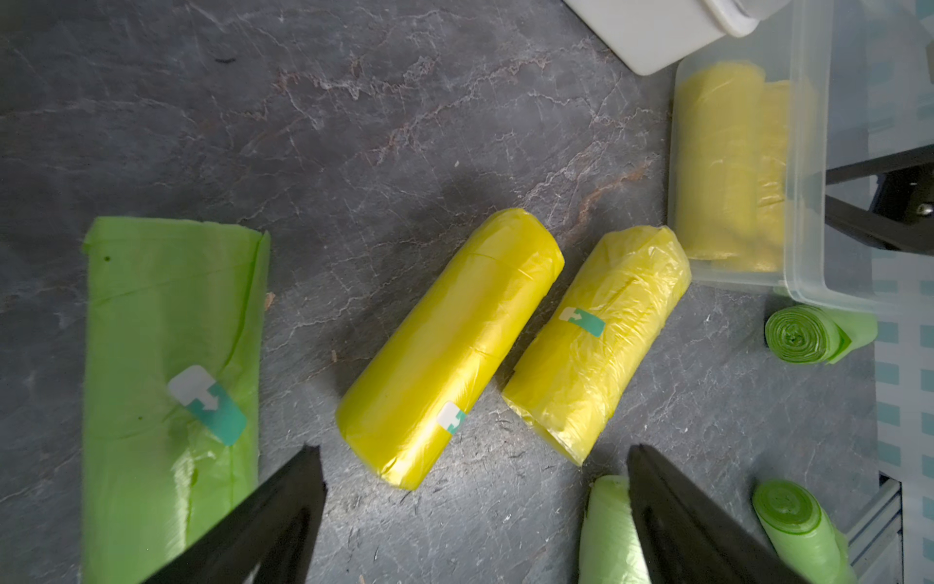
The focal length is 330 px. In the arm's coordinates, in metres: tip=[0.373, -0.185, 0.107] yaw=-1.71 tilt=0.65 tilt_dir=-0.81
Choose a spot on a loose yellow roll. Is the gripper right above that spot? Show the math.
Loose yellow roll: at (444, 349)
Going straight down, the gripper lands at: (424, 416)
Gap right in the picture: about 0.011 m
Gap up in the picture: about 0.026 m
Picture right, in the arm's axes = (cos(yaw), sin(yaw)) = (cos(-1.71), sin(-1.71)) = (-0.139, -0.990)
Picture up, in the arm's axes = (-sin(yaw), cos(yaw)) = (0.990, -0.139)
Move = gap right * picture right + gap up * picture up = 0.011 * (-0.139, -0.990) + 0.026 * (0.990, -0.139) = (0.024, -0.015) m
Goal = tip + move = (0.373, -0.185) + (0.024, -0.015) = (0.397, -0.200) m
Length of the move = sqrt(0.024^2 + (-0.015)^2) = 0.028 m
Lined up (within 0.02 m)? 0.028 >= 0.02, so no
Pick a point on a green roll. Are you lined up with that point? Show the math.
Green roll: at (167, 354)
Going straight down, the gripper lands at: (424, 416)
Gap right in the picture: about -0.085 m
Gap up in the picture: about 0.030 m
Picture right, in the arm's axes = (cos(yaw), sin(yaw)) = (cos(-1.71), sin(-1.71)) = (-0.139, -0.990)
Picture up, in the arm's axes = (-sin(yaw), cos(yaw)) = (0.990, -0.139)
Move = gap right * picture right + gap up * picture up = -0.085 * (-0.139, -0.990) + 0.030 * (0.990, -0.139) = (0.042, 0.080) m
Goal = tip + move = (0.373, -0.185) + (0.042, 0.080) = (0.415, -0.105) m
Length of the move = sqrt(0.042^2 + 0.080^2) = 0.090 m
Lined up (within 0.02 m)? 0.090 >= 0.02, so no
